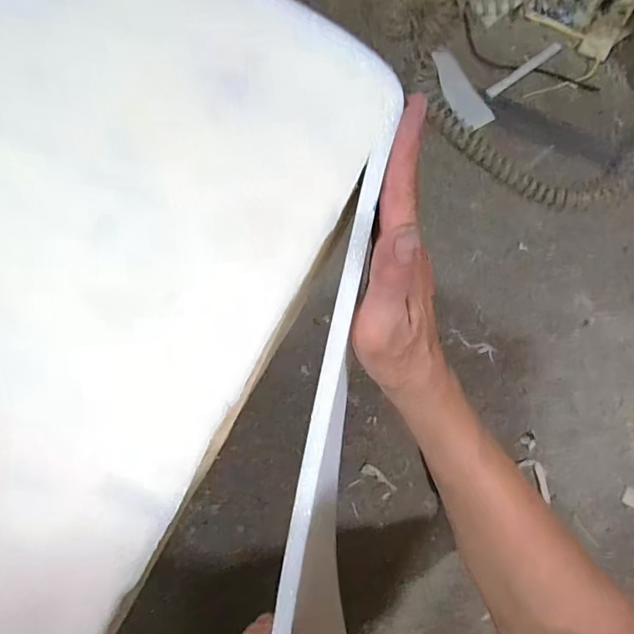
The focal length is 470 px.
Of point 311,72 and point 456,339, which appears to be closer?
point 311,72

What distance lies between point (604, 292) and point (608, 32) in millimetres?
607

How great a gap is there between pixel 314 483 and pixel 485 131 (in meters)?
1.042

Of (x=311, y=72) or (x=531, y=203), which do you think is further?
(x=531, y=203)

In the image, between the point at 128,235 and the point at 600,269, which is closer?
the point at 128,235

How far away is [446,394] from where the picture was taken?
28.1cm

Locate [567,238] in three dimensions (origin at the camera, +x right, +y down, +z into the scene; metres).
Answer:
(0.569, -0.179, 1.058)

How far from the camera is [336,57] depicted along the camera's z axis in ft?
0.837

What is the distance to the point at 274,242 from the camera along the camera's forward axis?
253 millimetres

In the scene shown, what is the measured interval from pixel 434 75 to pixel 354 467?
90.6 centimetres

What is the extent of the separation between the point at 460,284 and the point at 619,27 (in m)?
0.717

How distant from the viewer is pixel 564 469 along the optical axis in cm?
100.2

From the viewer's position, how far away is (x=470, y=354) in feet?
3.366

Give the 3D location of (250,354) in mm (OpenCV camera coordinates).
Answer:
(-34, 20, 242)

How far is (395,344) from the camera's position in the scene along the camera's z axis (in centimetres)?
25.3

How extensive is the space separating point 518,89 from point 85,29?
1113 mm

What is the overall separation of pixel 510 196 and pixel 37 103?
3.319 feet

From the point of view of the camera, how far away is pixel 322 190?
10.05 inches

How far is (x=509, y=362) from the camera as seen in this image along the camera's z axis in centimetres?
102.4

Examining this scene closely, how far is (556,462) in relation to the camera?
3.296 feet

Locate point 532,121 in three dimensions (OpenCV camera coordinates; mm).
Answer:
(494, -448, 1068)
